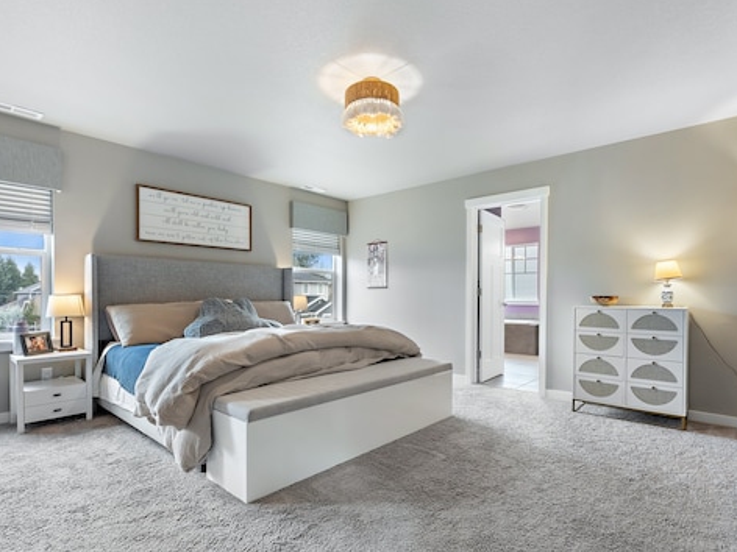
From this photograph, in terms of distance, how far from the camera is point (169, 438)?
2.40 metres

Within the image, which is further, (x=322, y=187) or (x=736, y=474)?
(x=322, y=187)

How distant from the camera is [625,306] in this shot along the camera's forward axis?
351cm

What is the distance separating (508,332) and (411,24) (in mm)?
6102

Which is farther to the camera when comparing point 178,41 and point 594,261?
point 594,261

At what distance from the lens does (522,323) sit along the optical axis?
23.5 feet

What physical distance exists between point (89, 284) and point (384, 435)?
9.24 feet

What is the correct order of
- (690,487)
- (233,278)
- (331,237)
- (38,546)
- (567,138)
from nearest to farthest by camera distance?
(38,546)
(690,487)
(567,138)
(233,278)
(331,237)

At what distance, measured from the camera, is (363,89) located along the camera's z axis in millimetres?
2499

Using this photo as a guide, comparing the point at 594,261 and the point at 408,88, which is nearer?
the point at 408,88

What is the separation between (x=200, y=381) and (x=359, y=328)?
4.45 feet

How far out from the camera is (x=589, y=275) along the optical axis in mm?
3901

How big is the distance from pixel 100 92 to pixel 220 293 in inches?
83.2

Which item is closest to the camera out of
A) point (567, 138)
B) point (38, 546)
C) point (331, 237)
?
point (38, 546)

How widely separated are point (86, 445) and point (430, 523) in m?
2.39

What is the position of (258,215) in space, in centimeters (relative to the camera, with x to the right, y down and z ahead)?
(-129, -70, 506)

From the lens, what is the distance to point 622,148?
3.76 metres

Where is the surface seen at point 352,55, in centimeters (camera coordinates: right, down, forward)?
(-9, -125, 246)

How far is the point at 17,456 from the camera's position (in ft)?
8.65

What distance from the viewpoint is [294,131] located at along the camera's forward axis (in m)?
3.63

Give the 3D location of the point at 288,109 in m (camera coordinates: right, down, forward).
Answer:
(-0.59, -1.23, 3.22)

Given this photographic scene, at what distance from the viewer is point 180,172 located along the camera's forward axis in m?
4.42

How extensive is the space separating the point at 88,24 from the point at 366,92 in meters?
1.45
